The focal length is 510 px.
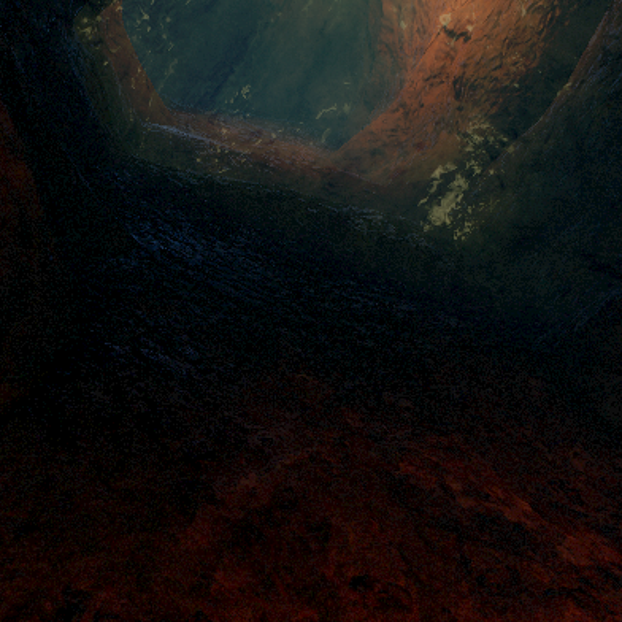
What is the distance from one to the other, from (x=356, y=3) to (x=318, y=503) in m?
14.2

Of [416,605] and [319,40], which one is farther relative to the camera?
[319,40]

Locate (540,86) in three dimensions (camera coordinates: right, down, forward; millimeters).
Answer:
(2727, -2672, 7100)

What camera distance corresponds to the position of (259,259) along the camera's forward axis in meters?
4.20

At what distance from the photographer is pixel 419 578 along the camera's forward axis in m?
1.68

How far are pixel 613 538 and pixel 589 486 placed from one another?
1.24 ft

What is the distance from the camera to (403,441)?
95.5 inches

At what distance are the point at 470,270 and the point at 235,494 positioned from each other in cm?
437

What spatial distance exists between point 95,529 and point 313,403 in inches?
52.2

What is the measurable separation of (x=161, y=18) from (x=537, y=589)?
14503 millimetres

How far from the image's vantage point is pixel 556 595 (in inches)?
70.2

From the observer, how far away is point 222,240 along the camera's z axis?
429 cm

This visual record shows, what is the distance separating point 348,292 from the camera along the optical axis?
162 inches

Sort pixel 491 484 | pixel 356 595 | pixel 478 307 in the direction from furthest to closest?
1. pixel 478 307
2. pixel 491 484
3. pixel 356 595

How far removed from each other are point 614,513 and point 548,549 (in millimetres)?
743

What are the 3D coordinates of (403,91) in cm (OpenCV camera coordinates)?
(156, -384, 1003)

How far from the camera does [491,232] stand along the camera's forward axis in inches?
236

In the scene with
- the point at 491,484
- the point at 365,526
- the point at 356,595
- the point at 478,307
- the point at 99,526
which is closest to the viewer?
the point at 99,526

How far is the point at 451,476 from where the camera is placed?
7.42ft

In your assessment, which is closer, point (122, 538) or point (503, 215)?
point (122, 538)

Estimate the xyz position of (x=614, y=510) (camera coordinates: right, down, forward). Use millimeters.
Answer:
(1443, 976, 2559)

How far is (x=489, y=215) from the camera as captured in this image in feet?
20.2

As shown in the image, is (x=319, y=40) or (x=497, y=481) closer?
(x=497, y=481)
